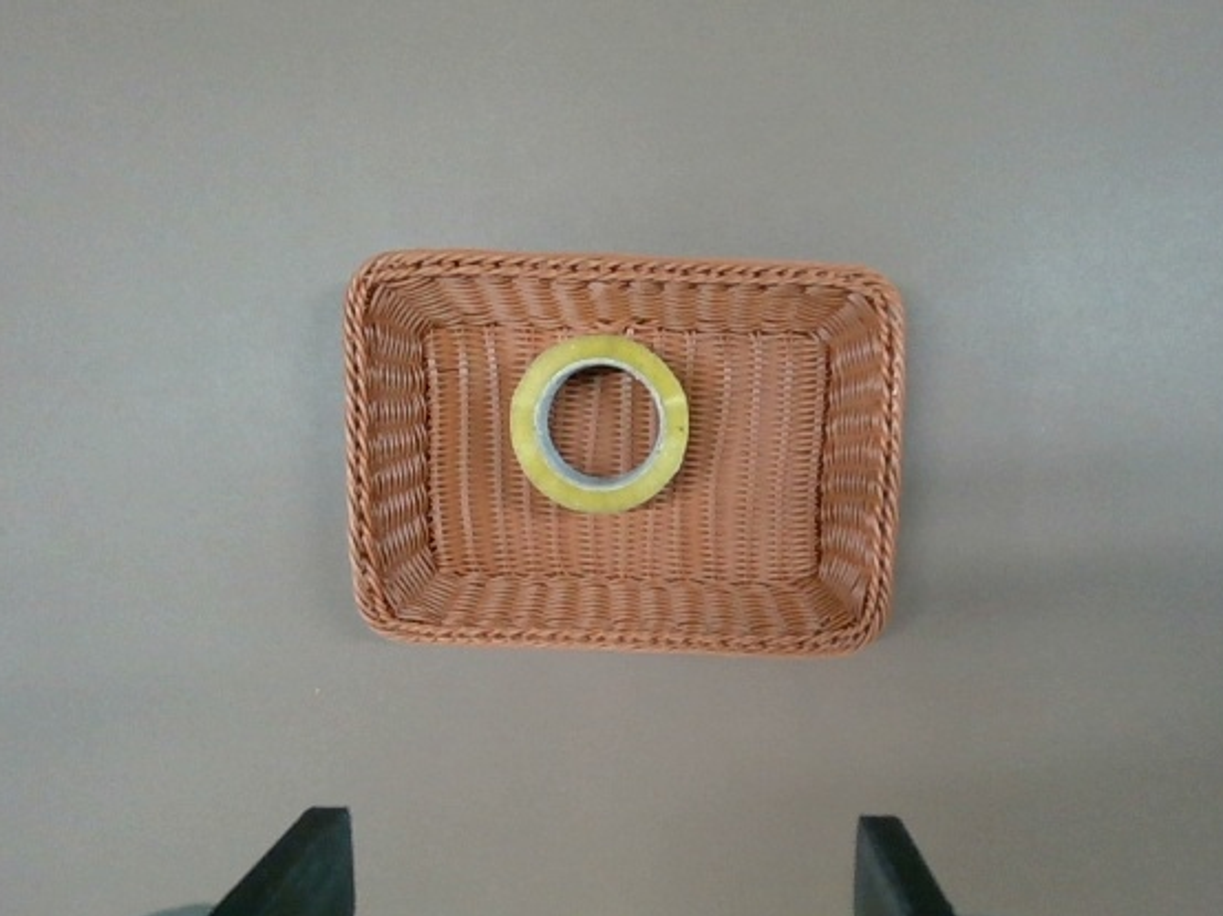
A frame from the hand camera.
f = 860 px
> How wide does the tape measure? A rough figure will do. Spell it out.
eleven centimetres
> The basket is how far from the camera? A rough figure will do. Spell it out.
fifty-three centimetres
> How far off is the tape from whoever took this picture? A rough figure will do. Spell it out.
fifty-nine centimetres
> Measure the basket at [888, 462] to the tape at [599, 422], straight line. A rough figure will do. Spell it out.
nineteen centimetres
